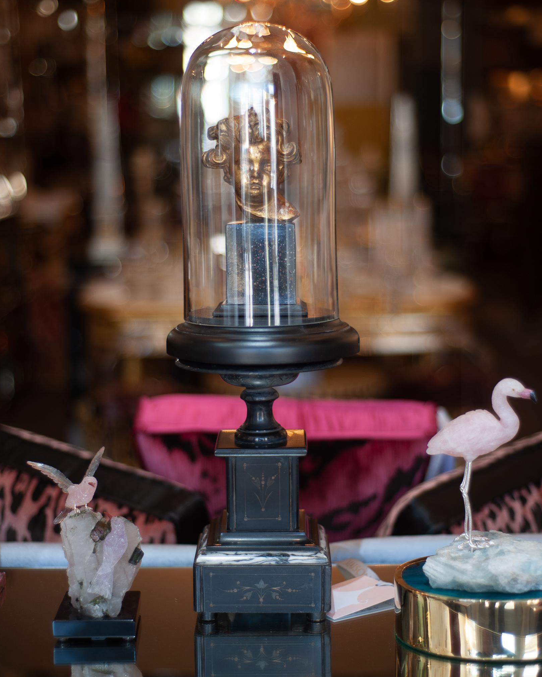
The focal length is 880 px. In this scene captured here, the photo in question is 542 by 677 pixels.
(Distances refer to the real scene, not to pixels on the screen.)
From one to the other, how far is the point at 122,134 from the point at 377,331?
521cm

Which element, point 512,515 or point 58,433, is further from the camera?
point 58,433

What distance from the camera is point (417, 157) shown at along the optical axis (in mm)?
8064

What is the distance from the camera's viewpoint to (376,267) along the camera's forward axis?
160 inches

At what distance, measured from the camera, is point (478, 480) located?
157 centimetres

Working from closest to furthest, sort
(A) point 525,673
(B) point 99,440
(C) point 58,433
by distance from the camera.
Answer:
(A) point 525,673 → (B) point 99,440 → (C) point 58,433

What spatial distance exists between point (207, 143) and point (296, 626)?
69 cm

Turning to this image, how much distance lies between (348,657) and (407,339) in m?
2.64

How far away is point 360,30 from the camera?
325 inches

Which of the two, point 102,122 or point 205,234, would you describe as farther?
point 102,122

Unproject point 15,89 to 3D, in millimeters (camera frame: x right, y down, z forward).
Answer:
(-1851, -1810, 6416)

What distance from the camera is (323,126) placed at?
4.47 ft

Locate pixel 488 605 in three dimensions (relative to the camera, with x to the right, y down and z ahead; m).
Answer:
(0.25, 0.31, 1.02)

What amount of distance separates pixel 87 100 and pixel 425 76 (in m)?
3.00

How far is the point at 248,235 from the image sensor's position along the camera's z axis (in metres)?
1.18

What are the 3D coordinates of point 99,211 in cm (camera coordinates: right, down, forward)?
(-140, -104, 723)

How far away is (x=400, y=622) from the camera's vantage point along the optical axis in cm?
110

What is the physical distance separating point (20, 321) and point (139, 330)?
222 centimetres

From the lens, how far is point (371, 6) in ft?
27.1

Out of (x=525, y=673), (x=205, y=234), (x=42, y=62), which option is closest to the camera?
(x=525, y=673)

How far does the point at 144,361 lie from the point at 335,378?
0.93 meters

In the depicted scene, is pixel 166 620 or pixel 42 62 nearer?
pixel 166 620

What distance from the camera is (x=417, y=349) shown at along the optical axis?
12.1ft
